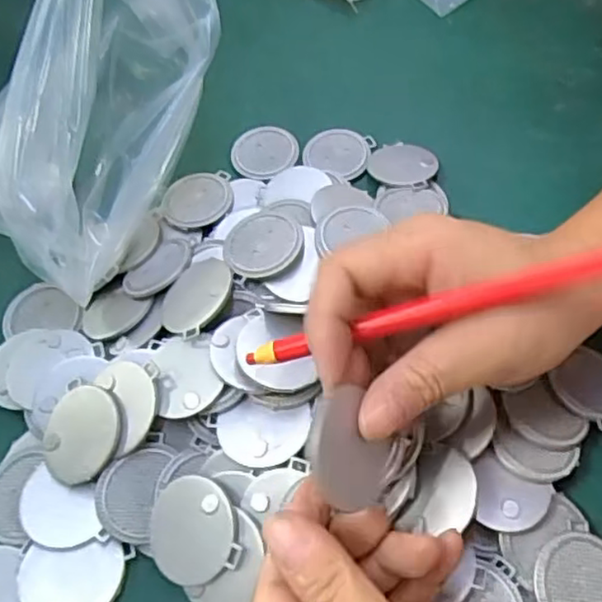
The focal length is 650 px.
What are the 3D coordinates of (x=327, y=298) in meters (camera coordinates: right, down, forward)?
(0.010, -0.001, 0.228)

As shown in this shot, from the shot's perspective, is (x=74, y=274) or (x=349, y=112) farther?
(x=349, y=112)

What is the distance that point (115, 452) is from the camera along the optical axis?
304 millimetres

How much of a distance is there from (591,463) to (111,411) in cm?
21.8

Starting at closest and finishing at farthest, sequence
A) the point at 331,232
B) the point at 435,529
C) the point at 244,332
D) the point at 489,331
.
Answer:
the point at 489,331
the point at 435,529
the point at 244,332
the point at 331,232

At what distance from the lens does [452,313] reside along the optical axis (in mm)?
229

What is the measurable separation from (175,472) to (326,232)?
0.132 m

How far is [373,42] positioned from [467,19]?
70 mm

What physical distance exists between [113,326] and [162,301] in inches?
1.11

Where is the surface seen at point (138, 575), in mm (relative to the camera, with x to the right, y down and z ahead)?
(-67, 115, 301)

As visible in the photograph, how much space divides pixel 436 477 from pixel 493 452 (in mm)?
29

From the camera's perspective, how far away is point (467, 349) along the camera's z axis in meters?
0.228

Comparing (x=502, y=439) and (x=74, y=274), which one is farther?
(x=74, y=274)

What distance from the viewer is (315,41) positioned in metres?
0.423

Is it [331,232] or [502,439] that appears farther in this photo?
[331,232]

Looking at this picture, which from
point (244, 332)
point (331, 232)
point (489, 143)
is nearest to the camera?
point (244, 332)

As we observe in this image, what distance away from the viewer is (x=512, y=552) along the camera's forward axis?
277mm

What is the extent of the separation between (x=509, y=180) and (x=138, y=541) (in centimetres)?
26.6

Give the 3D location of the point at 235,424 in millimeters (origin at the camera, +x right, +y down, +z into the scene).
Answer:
(-28, 53, 300)

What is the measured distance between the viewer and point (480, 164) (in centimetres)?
37.7

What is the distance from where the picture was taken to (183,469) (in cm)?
30.5

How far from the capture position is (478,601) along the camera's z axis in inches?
10.46

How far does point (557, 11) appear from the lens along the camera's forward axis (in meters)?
0.420
